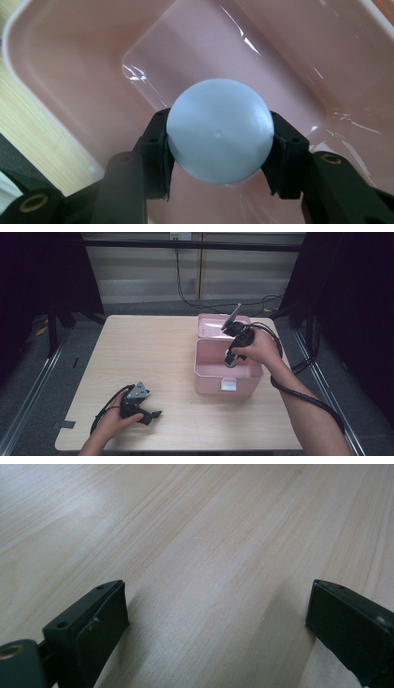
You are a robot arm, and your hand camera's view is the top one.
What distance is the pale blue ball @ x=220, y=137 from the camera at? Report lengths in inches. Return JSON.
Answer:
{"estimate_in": 3.2}
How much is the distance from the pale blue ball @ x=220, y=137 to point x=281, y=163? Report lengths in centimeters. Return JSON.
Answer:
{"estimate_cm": 2.5}
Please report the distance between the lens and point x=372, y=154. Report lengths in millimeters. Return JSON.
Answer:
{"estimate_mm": 216}
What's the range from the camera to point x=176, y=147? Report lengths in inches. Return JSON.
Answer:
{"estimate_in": 3.3}
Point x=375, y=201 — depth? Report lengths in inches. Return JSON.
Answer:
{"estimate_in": 2.0}
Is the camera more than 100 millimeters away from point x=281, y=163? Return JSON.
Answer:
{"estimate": false}
